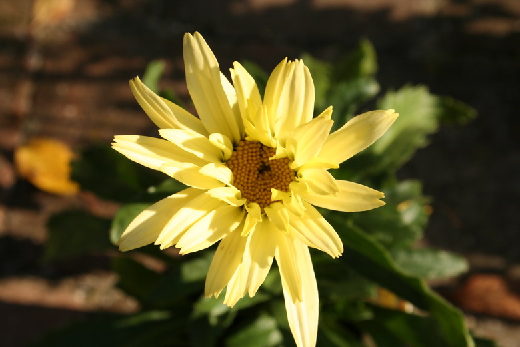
Could you estimate how far the flower disc floret at (259, 171) is from the camera?
[1] 244 mm
[2] 41 mm
[3] 74 mm
[4] 134 mm
Answer: 1
How broad is the pale yellow petal at (210, 89)? A rough figure will do.
Answer: 12 mm
How wide do my fingers need to spread to hold the flower disc floret at (259, 171)?
[1] 21 mm
[2] 32 mm
Answer: 1
Please compare the pale yellow petal at (210, 89) and the green leaf at (402, 283) and say which is nearer to the camera.
[1] the green leaf
[2] the pale yellow petal
Answer: 2
